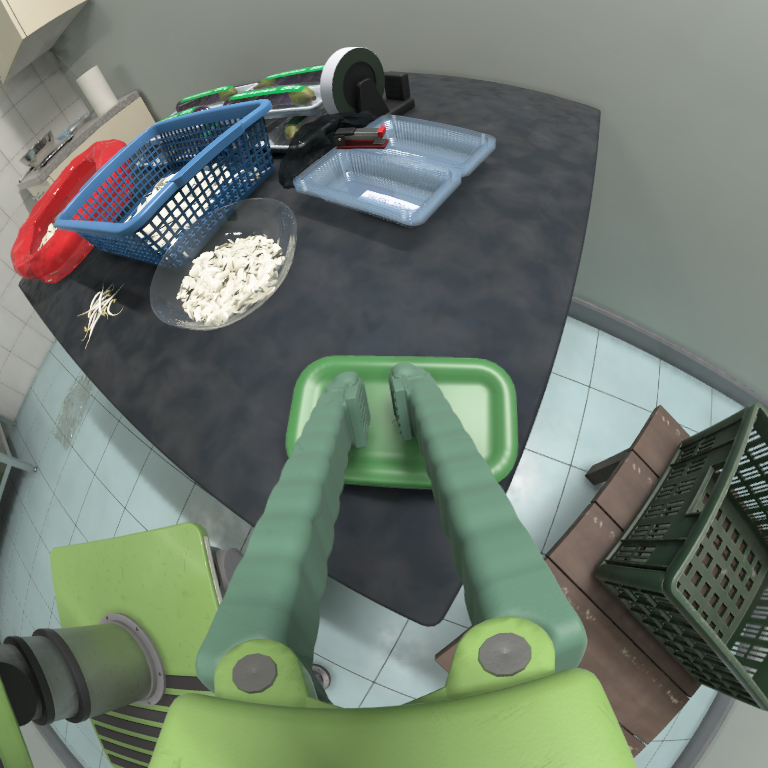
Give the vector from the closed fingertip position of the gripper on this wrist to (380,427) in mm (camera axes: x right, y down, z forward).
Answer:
(1, 21, 18)

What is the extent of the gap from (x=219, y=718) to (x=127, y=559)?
2.277ft

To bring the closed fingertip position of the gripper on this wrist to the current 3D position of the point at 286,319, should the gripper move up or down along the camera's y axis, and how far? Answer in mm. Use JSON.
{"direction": "up", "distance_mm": 73}

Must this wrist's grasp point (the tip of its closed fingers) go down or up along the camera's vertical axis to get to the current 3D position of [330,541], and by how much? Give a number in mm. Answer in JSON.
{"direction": "down", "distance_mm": 47}

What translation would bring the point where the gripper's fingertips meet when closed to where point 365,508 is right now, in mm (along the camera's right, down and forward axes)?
(-11, 83, 18)

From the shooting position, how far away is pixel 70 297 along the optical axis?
43.9 centimetres

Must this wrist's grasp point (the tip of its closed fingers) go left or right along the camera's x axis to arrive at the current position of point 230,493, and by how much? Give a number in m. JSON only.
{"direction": "left", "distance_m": 0.127}

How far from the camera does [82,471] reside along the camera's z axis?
1.143 metres

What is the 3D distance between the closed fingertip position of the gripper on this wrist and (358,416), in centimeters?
3.7

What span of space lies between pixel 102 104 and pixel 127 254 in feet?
4.380

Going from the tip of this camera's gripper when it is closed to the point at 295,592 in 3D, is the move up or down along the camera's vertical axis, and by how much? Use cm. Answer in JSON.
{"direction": "down", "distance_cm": 4.2}

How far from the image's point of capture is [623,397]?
0.978 meters

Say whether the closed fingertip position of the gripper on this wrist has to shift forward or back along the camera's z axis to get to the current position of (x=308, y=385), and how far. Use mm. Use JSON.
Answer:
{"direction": "forward", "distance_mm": 35}

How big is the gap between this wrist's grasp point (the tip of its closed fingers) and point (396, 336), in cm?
9.0

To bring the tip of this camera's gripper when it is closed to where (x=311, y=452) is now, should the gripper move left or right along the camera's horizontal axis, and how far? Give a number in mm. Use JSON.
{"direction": "left", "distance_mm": 27}

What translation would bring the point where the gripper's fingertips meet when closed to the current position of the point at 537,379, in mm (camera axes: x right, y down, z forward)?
(130, -14, 39)

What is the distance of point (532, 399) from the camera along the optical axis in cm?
26.7

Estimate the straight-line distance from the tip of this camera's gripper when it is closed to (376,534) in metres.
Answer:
0.101

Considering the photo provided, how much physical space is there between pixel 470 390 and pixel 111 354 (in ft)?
1.412

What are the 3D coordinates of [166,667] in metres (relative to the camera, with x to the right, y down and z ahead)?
(-0.382, 0.498, 0.389)
